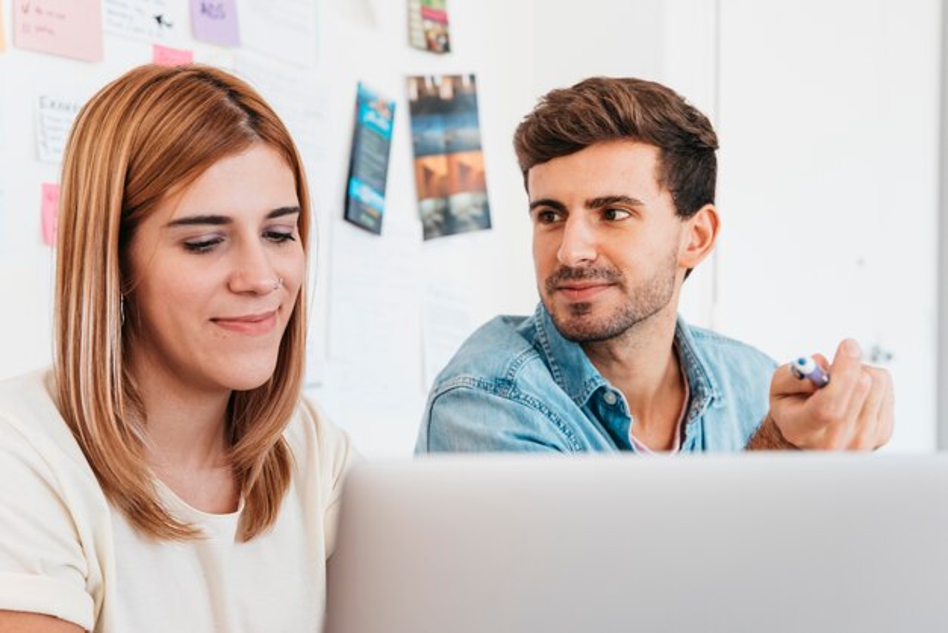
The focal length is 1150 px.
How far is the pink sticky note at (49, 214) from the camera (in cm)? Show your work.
Opposite edges: (50, 182), (48, 245)
Physical span ≈ 8.8 cm
Span in the image = sqrt((50 - 48)^2 + (245 - 182)^2) = 63 px
Depth = focal length * physical span / span in the image = 1150 * 8.8 / 63 = 160.6 cm
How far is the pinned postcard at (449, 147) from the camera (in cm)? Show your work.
Opposite edges: (439, 74), (456, 234)
Physical span ≈ 35.7 cm
Span in the image = sqrt((456 - 439)^2 + (234 - 74)^2) = 161 px
Depth = focal length * physical span / span in the image = 1150 * 35.7 / 161 = 255.0 cm
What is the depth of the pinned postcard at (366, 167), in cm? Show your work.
Opposite edges: (376, 92), (361, 229)
Physical span ≈ 27.8 cm
Span in the image = sqrt((376 - 361)^2 + (229 - 92)^2) = 138 px
Depth = focal length * physical span / span in the image = 1150 * 27.8 / 138 = 231.7 cm
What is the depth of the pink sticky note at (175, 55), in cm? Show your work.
Opposite edges: (151, 53), (193, 57)
Physical span ≈ 6.6 cm
Span in the image = sqrt((193 - 151)^2 + (57 - 53)^2) = 42 px
Depth = focal length * physical span / span in the image = 1150 * 6.6 / 42 = 180.7 cm
